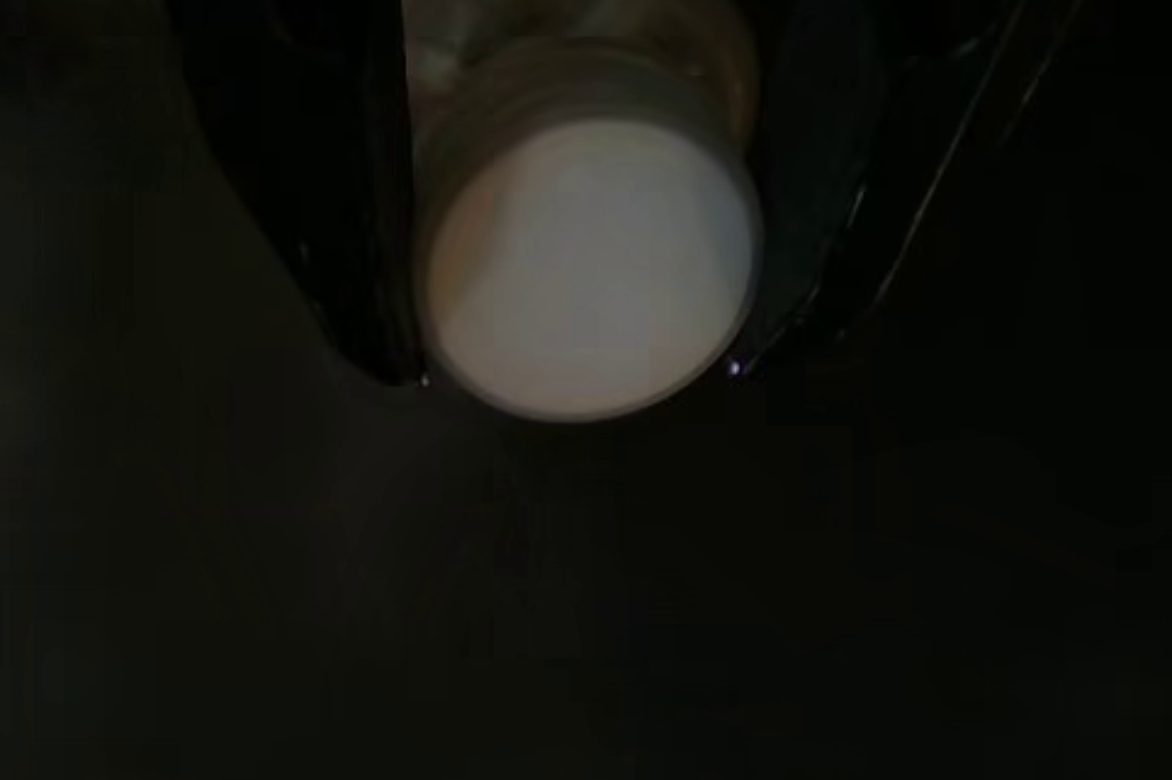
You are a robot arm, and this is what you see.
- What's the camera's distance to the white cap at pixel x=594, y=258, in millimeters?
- 83 mm
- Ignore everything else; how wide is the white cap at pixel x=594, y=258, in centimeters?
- 2.9 cm
